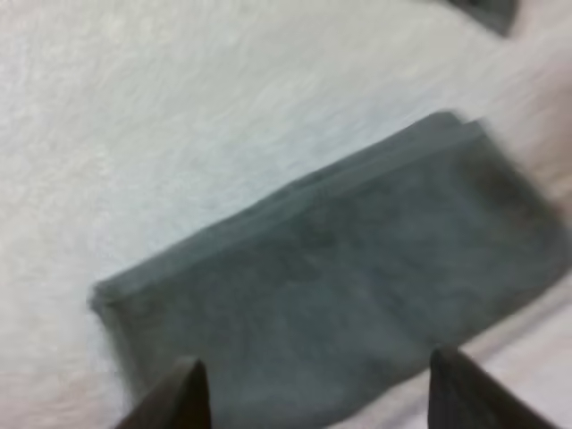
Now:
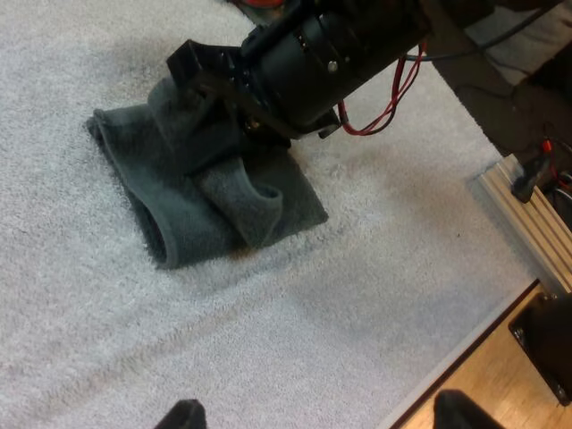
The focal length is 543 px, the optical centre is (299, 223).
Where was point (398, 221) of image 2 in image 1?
out of view
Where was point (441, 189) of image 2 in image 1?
out of view
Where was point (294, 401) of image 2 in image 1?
out of view
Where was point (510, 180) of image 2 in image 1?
out of view
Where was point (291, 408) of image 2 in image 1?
out of view
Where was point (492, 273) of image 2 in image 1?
out of view
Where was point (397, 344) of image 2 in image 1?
out of view
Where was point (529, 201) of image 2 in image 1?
out of view
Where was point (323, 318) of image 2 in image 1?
out of view
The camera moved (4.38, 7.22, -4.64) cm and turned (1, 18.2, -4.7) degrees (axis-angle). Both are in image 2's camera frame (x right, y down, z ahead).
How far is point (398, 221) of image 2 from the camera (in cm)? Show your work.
Match in image 1: out of view, so can't triangulate
Depth ≈ 51.8 cm
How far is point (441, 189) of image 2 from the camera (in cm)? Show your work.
Match in image 1: out of view, so can't triangulate
Depth ≈ 57.7 cm
